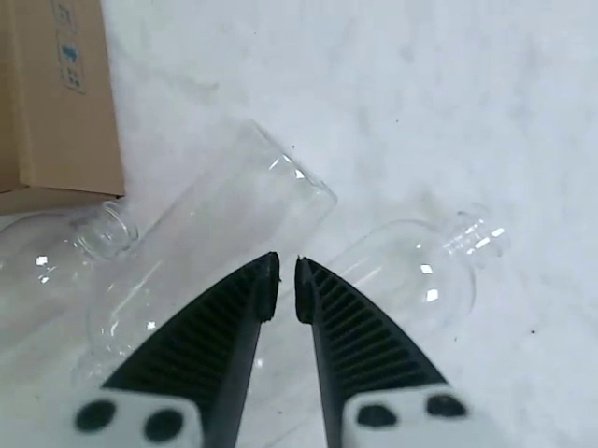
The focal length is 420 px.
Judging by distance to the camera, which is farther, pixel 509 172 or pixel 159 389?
pixel 509 172

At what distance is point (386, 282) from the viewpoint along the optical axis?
17.0 centimetres

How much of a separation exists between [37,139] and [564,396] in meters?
0.21

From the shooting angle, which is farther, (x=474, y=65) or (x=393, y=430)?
(x=474, y=65)

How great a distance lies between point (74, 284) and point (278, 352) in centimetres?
9.3

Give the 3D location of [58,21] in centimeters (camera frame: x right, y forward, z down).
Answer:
(-8.7, 14.7, -7.1)

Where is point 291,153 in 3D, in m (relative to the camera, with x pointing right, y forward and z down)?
(-0.007, 0.174, -0.029)

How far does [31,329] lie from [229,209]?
10.2 cm

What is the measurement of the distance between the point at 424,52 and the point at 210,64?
0.292 ft

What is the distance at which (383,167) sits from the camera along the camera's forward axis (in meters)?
0.17

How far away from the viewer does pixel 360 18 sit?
0.17m

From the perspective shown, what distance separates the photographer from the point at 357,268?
0.17m

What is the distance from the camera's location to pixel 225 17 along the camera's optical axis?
0.18 meters

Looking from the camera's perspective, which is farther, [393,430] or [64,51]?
[64,51]

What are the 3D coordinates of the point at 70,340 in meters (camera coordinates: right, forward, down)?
(-0.102, 0.182, 0.050)

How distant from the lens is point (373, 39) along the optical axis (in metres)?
0.17

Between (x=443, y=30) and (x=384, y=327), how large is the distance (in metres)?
0.13

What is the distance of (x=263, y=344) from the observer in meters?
0.17

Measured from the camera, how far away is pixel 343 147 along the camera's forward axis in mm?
173

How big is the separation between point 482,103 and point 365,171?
53 mm

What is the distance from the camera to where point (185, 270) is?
178 mm
